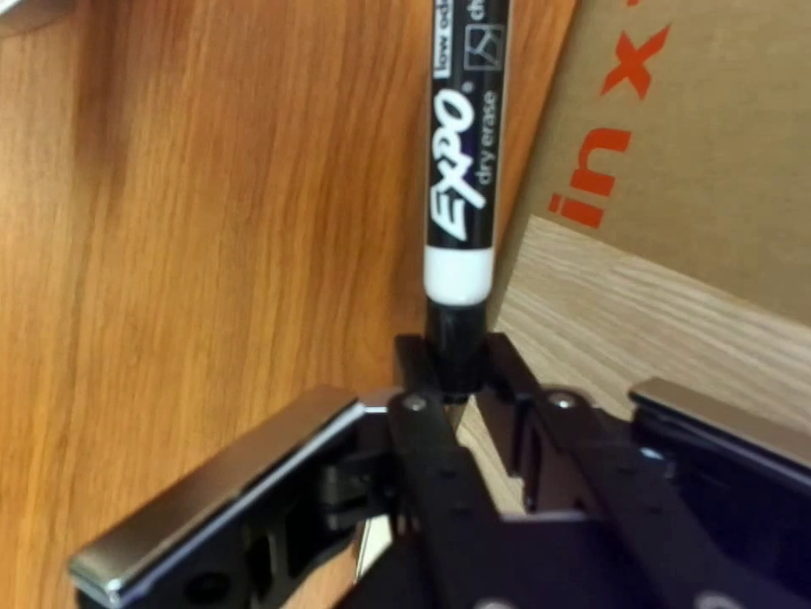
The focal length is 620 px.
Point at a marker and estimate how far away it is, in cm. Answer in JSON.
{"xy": [470, 32], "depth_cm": 12.8}
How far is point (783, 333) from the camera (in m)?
0.140
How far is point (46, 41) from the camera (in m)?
0.186
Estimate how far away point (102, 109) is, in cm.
19.5
